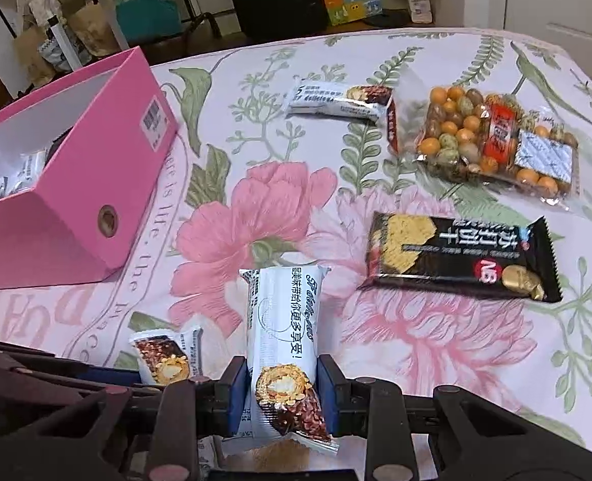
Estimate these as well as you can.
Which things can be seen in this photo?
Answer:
There are white-wrapped snack bars, a black snack packet, a clear bag of round snacks, a pink box, a floral cloth and a black gripper.
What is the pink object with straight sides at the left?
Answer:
A pink box
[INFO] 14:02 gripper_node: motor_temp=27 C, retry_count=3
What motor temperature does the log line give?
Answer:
The log line gives a motor temperature of 27 C.
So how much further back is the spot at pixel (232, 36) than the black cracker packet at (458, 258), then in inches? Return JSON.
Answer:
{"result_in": 54.7}
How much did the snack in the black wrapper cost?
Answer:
Can't tell from the photo
